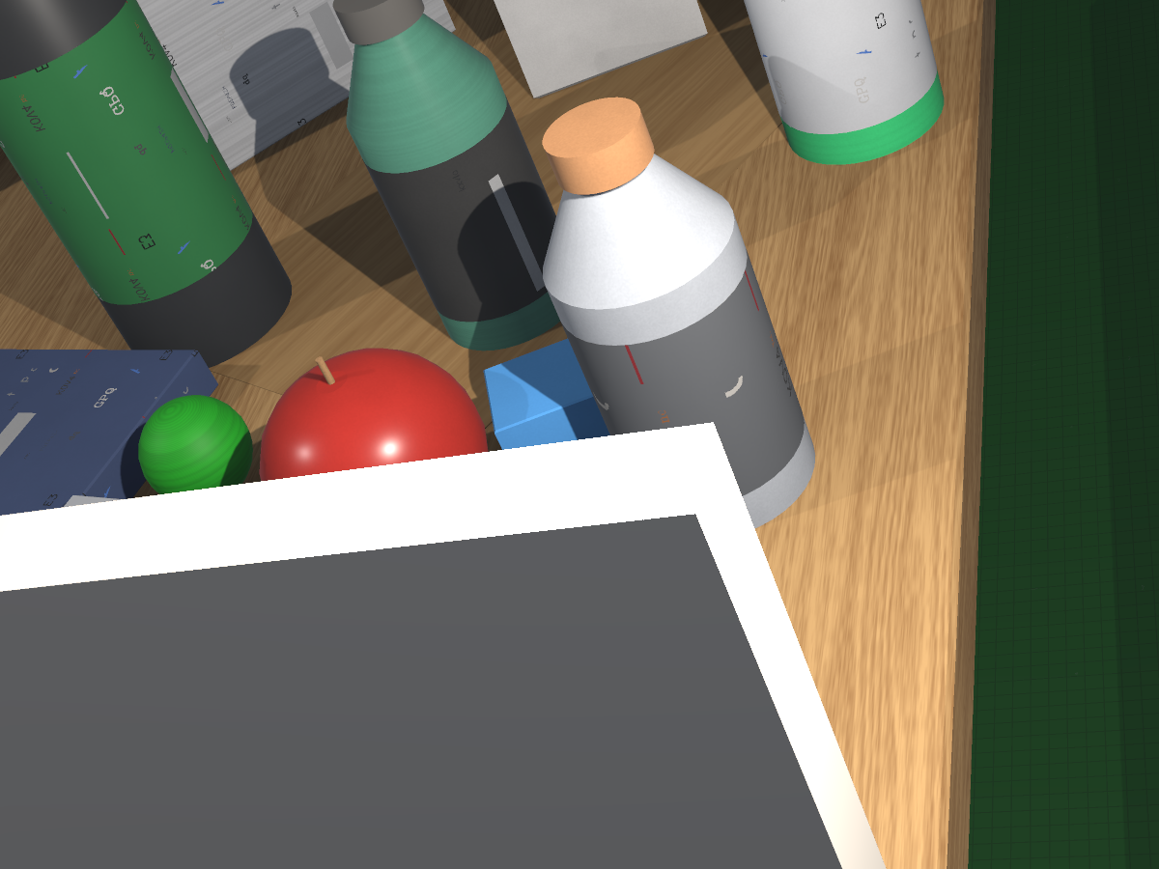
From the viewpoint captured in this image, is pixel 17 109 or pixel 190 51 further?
pixel 190 51

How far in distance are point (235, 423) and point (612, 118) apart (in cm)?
22.7

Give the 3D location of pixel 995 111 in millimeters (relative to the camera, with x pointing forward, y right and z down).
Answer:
(2341, 553, -429)

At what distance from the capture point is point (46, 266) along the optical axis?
883 millimetres

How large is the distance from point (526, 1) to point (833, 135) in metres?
0.181

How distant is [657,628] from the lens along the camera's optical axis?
278 mm

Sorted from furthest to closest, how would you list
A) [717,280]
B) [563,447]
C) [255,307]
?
[255,307], [717,280], [563,447]

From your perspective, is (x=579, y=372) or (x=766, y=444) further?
(x=579, y=372)

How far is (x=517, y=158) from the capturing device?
659mm

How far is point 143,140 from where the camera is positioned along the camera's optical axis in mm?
697

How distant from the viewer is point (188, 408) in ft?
2.162

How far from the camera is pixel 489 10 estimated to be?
3.058 ft

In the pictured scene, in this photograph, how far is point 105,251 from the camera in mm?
719

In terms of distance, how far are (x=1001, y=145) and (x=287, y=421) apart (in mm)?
1852

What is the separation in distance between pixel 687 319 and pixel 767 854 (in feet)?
0.754

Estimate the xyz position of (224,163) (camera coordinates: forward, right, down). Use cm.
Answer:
(74.4, -15.0, -11.4)

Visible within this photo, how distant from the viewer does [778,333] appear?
2.105 ft
